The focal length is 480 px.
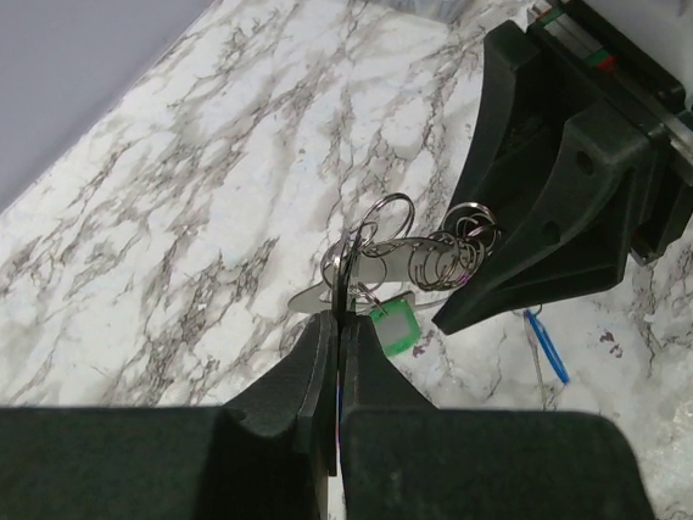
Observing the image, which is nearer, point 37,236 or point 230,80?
point 37,236

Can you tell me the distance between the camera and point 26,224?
0.538 metres

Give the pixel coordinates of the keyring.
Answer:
(441, 260)

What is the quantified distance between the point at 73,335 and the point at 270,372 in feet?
1.384

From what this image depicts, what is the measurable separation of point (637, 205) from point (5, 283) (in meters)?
0.569

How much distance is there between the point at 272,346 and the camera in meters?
0.391

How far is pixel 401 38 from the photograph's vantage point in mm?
543

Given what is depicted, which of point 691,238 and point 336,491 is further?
point 691,238

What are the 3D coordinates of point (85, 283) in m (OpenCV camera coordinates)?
(-0.255, 0.023, 0.474)

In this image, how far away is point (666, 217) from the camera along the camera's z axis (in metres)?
0.160

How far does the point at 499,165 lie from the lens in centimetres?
18.1

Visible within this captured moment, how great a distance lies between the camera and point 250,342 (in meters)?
0.397

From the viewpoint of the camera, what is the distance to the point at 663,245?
0.580 ft

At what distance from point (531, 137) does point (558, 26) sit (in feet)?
0.137

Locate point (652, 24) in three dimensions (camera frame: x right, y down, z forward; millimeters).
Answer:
(78, -60, 118)

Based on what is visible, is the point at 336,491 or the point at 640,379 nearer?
the point at 336,491

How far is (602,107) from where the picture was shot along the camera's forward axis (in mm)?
128

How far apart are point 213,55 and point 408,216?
0.375 metres
